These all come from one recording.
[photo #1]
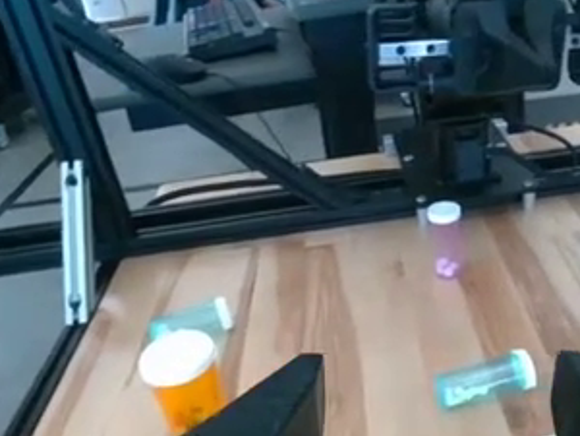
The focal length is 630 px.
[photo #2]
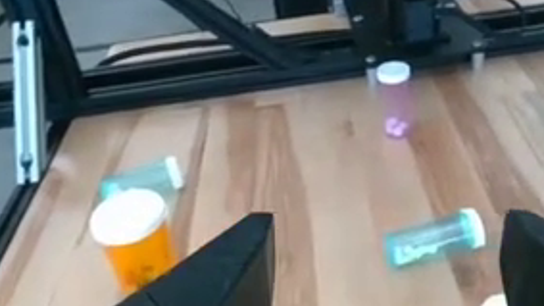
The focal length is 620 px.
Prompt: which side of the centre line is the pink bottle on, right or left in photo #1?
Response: right

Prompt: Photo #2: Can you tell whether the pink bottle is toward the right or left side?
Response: right

